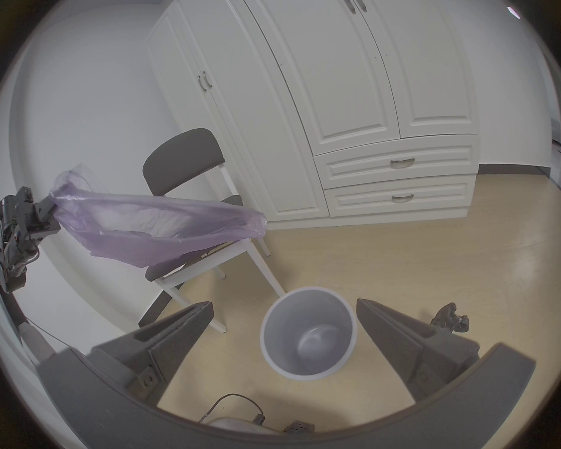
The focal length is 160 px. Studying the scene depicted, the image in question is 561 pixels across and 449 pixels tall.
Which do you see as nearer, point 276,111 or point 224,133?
point 276,111

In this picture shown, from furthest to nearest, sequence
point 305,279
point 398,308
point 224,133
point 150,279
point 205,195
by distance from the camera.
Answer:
point 205,195
point 224,133
point 305,279
point 398,308
point 150,279

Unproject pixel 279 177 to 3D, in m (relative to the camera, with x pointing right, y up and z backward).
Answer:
(-0.006, 0.260, -0.854)

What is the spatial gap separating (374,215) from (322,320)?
61.3cm

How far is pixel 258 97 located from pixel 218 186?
0.661 meters

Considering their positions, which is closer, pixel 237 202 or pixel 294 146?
pixel 237 202

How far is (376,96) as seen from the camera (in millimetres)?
435

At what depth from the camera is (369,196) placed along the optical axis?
712mm

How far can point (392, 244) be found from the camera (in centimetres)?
64.8

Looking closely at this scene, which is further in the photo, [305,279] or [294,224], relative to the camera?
[294,224]

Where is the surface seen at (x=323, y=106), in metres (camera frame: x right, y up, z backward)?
(0.178, 0.491, -0.542)

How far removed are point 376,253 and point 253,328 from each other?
0.647m

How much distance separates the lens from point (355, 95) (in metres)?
0.467

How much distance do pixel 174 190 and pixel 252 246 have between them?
3.201 ft

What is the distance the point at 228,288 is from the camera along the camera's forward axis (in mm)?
844

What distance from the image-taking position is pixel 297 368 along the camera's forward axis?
36.3 centimetres

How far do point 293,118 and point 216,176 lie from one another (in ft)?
2.175

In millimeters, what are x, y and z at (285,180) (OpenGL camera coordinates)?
(26, 243, -855)

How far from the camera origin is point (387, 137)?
0.515 meters

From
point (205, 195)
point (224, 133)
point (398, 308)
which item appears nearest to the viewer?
point (398, 308)

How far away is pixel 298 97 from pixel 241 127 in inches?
13.26

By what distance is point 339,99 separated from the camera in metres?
0.502

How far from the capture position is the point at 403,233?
2.168 feet
